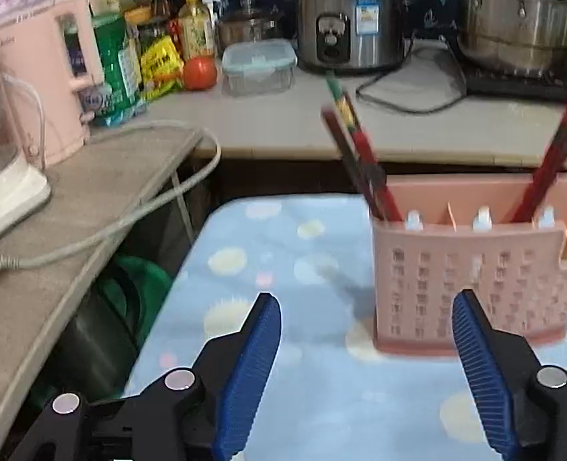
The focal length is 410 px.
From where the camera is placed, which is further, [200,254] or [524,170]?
[524,170]

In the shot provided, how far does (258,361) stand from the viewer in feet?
0.325

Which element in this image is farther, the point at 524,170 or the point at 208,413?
the point at 524,170

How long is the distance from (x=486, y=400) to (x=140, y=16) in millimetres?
1079

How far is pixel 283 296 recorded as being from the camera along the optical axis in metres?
0.422

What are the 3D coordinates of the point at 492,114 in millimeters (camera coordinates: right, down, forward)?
(357, -199, 621)

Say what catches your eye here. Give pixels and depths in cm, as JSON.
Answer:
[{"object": "pink utensil caddy", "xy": [479, 273], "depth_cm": 26.7}]

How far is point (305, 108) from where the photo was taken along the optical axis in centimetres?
69.8

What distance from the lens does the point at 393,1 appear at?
0.714 meters

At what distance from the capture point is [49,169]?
0.575 metres

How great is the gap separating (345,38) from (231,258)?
0.516 meters

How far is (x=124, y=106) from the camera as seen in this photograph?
2.392 feet

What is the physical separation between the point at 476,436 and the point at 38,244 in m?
0.483

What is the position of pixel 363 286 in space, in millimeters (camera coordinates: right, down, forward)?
(82, 58, 416)

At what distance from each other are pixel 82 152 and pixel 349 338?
19.95 inches

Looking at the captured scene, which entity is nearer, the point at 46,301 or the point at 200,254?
the point at 46,301

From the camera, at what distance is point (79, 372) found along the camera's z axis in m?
0.533

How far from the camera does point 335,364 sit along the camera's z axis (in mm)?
347
